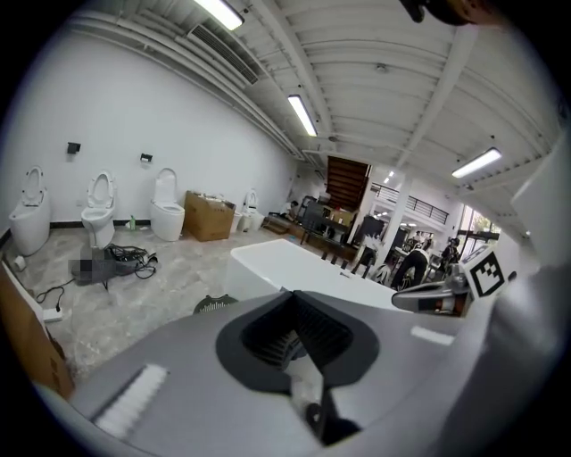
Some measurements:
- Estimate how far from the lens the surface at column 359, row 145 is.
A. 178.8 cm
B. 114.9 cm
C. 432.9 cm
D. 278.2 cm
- D. 278.2 cm
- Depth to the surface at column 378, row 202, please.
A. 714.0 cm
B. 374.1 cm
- A. 714.0 cm
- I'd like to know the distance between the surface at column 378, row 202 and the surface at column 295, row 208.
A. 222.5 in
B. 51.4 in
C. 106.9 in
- A. 222.5 in
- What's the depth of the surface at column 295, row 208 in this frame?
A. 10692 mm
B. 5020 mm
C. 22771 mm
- B. 5020 mm
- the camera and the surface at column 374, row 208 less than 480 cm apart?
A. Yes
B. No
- B. No
